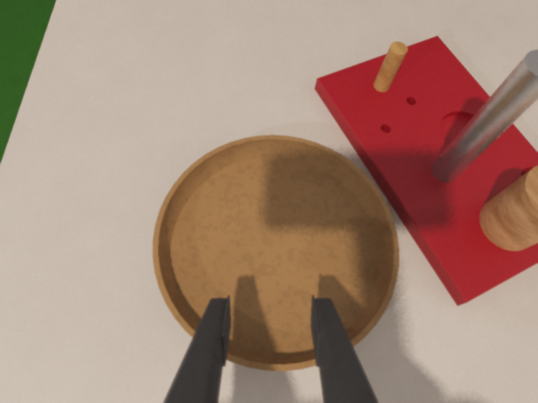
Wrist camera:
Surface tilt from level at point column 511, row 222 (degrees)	90
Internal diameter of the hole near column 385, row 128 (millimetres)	5
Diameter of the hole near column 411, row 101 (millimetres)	5
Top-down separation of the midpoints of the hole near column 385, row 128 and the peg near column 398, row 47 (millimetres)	26
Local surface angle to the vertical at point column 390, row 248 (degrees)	10
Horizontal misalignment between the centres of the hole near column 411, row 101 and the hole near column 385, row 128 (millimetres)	23
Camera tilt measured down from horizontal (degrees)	65
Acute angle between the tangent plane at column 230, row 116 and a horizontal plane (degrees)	0
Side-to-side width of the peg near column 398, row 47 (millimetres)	8
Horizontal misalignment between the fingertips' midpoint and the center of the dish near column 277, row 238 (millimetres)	31
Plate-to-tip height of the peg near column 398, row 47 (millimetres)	25
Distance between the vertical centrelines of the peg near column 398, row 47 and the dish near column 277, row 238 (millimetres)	100
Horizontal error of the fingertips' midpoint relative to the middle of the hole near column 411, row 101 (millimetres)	128
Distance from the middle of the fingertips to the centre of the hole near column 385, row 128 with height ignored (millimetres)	106
